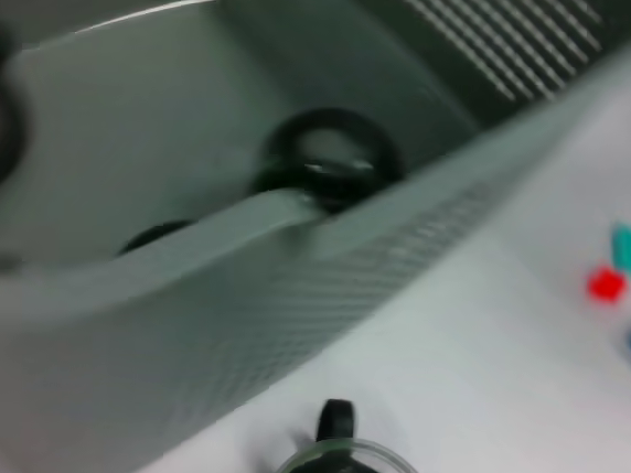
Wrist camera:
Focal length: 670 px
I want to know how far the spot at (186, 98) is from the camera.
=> 41.4 centimeters
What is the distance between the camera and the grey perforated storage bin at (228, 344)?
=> 21.2 centimeters
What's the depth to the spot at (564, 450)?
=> 34.4 centimeters
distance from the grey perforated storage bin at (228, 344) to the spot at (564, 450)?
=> 21.5 centimeters
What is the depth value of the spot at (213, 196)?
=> 37.9 centimeters
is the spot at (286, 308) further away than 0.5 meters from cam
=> no
